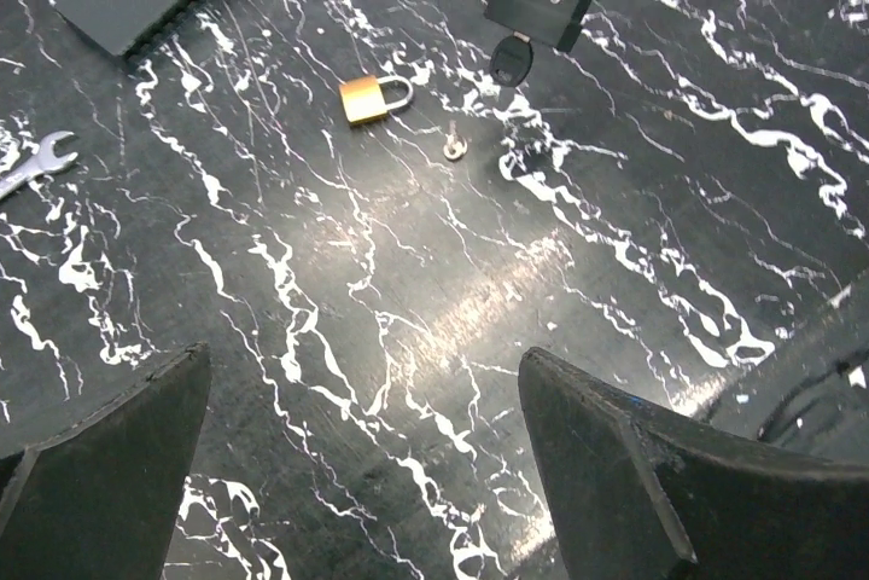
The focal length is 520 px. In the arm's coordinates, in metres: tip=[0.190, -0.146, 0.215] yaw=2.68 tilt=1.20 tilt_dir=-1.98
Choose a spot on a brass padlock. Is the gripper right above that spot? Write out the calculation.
Brass padlock: pixel (367, 108)
Where the gripper would land: (404, 421)
Offset right in the picture ≈ -0.024 m
Offset up in the picture ≈ 0.236 m
Picture right, in the arm's axes = (cos(yaw), sin(yaw)) = (cos(2.68), sin(2.68)) = (-0.895, 0.445)
Picture up, in the arm's axes = (-sin(yaw), cos(yaw)) = (-0.445, -0.895)
Move = offset right × picture right + offset up × picture up = -0.024 × (-0.895, 0.445) + 0.236 × (-0.445, -0.895) = (-0.084, -0.222) m
Goal = tip + move = (0.190, -0.146) + (-0.084, -0.222) = (0.106, -0.368) m
Length of the move = √((-0.084)² + (-0.222)²) = 0.237 m
Lined up (within 0.02 m)? 0.237 ≥ 0.02, so no
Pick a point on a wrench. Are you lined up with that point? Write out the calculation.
Wrench: pixel (44, 163)
Where the gripper would land: (404, 421)
Offset right in the picture ≈ -0.302 m
Offset up in the picture ≈ 0.214 m
Picture right, in the arm's axes = (cos(yaw), sin(yaw)) = (cos(2.68), sin(2.68)) = (-0.895, 0.445)
Picture up, in the arm's axes = (-sin(yaw), cos(yaw)) = (-0.445, -0.895)
Move = offset right × picture right + offset up × picture up = -0.302 × (-0.895, 0.445) + 0.214 × (-0.445, -0.895) = (0.175, -0.326) m
Goal = tip + move = (0.190, -0.146) + (0.175, -0.326) = (0.365, -0.472) m
Length of the move = √(0.175² + (-0.326)²) = 0.370 m
Lined up (within 0.02 m)? 0.370 ≥ 0.02, so no
